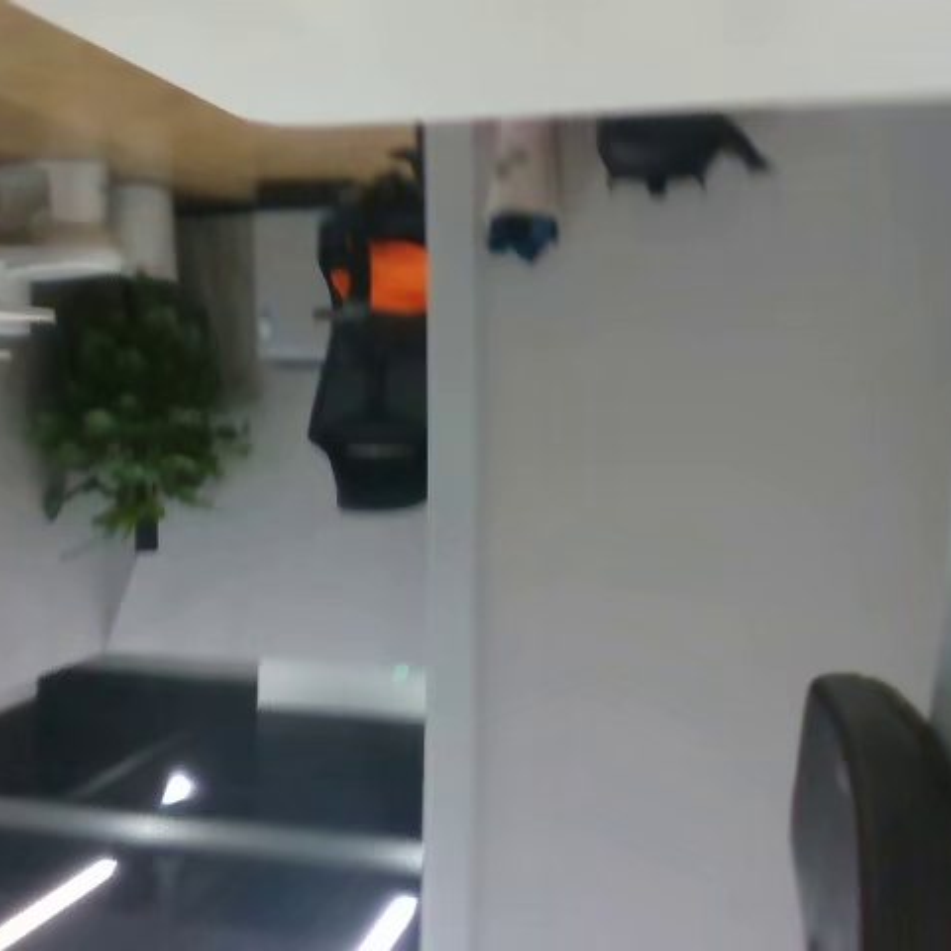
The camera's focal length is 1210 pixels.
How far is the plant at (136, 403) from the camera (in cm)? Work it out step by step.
True size ≈ 75.0 cm
Opposite edges: (35, 420), (221, 390)
Apparent size = √((221 - 35)² + (420 - 390)²) = 188 px
Depth = focal length × true size / apparent size = 1210 × 75.0 / 188 = 482.7 cm
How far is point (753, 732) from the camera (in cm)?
156.2
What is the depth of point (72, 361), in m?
5.101
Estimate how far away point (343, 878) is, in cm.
449.0
